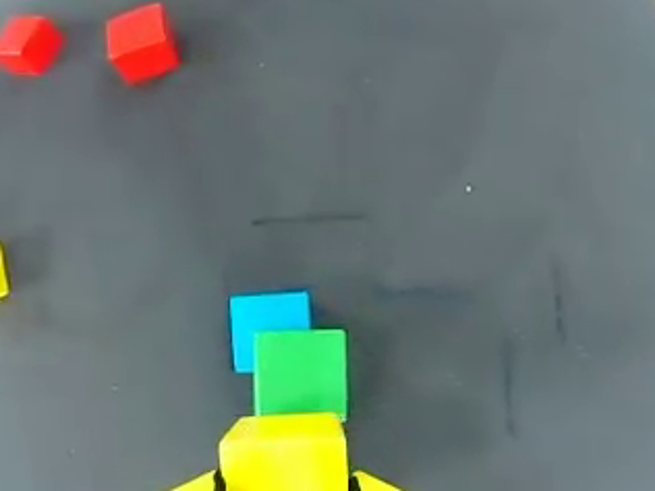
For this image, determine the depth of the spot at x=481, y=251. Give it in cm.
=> 20.4 centimeters
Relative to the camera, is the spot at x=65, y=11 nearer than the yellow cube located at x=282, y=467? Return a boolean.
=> false
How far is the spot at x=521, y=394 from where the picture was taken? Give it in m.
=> 0.191 meters
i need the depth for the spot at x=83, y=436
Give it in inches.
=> 7.0 inches
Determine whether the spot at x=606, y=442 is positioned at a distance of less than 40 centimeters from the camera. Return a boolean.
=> true
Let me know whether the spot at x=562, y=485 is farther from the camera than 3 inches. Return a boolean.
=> true
